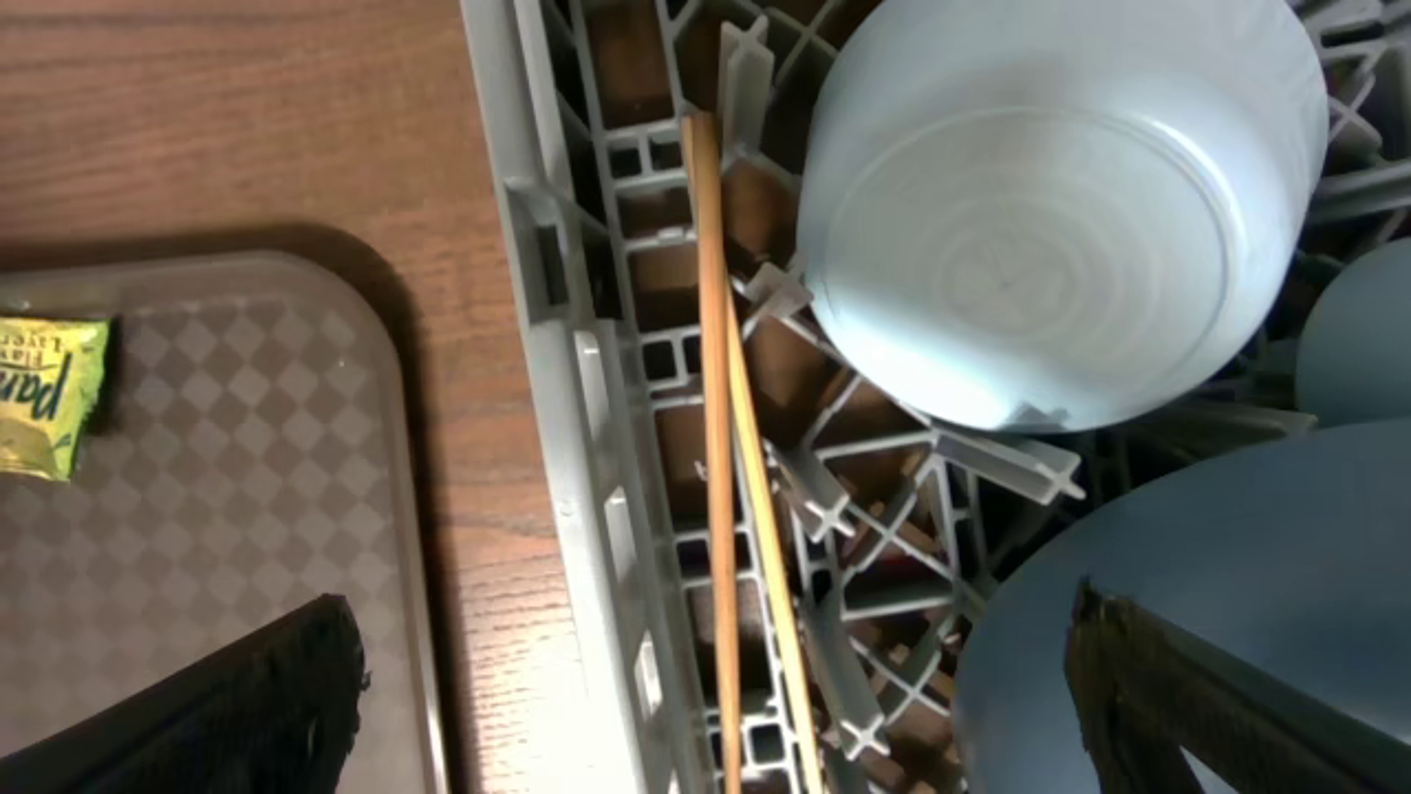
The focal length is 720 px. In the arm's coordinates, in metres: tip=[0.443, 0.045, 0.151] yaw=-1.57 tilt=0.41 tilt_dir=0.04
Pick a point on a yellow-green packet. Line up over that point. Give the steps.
Yellow-green packet: pixel (51, 349)
Going straight down, the gripper lands at: (707, 496)
Gap right in the image: about -0.230 m
Gap up in the image: about 0.047 m
Image right, in the arm's axes = (cos(yaw), sin(yaw)) = (cos(-1.57), sin(-1.57)) = (0.001, -1.000)
Image up, in the arm's axes = (-sin(yaw), cos(yaw)) = (1.000, 0.001)
Move = gap right * image right + gap up * image up = -0.230 * (0.001, -1.000) + 0.047 * (1.000, 0.001) = (0.047, 0.230) m
Target = tip + move = (0.443, 0.045) + (0.047, 0.230) = (0.490, 0.275) m
Length of the move = sqrt(0.047^2 + 0.230^2) = 0.235 m
Lined up already (within 0.02 m)? 0.235 >= 0.02, so no
